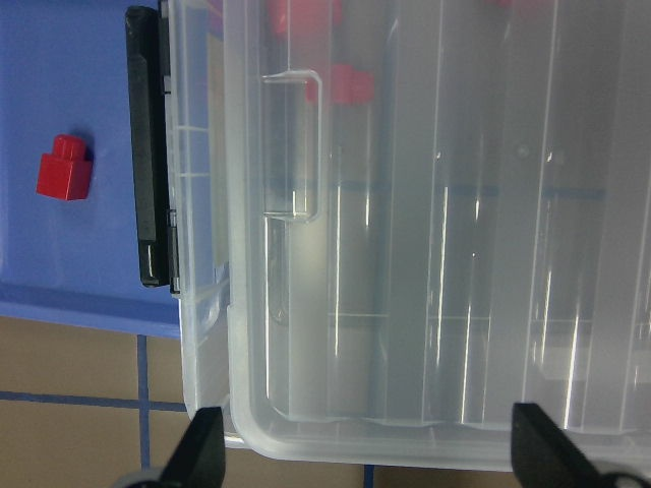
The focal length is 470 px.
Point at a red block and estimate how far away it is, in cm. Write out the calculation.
Position in the image: (64, 173)
Edge pixels: (60, 198), (71, 137)
Span in pixels = sqrt((71 - 60)^2 + (198 - 137)^2) = 62 px
Physical span: about 5.7 cm
Distance = focal length * physical span / span in pixels = 470 * 5.7 / 62 = 43.2 cm
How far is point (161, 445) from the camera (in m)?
0.507
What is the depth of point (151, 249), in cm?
31.3
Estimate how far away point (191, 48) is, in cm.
27.6
